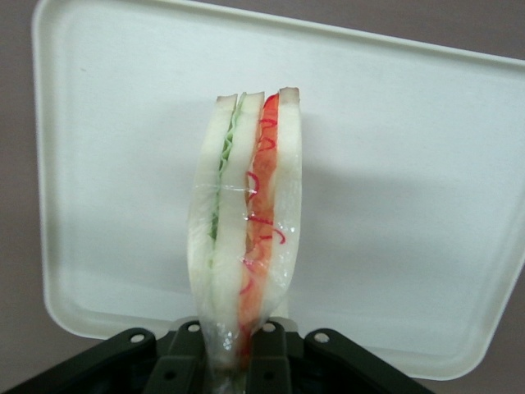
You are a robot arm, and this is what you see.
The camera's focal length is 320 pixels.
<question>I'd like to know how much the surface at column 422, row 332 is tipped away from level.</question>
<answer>0°</answer>
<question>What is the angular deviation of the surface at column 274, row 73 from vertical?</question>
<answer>90°</answer>
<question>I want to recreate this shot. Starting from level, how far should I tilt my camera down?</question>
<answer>75°</answer>
